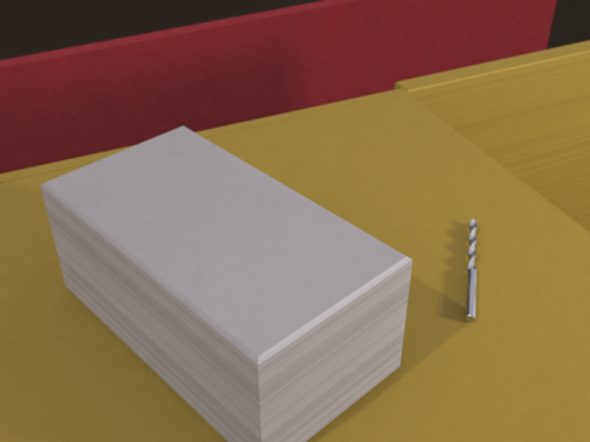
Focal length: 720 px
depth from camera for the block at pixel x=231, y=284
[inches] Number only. 8.0
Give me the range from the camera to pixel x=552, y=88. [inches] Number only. 18.1
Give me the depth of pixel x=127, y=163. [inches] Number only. 10.0
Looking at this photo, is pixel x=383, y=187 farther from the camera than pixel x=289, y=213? yes
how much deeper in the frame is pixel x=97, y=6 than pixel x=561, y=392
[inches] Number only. 88.3
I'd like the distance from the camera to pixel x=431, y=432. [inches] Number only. 8.6
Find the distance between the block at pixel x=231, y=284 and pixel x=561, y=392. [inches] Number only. 4.5
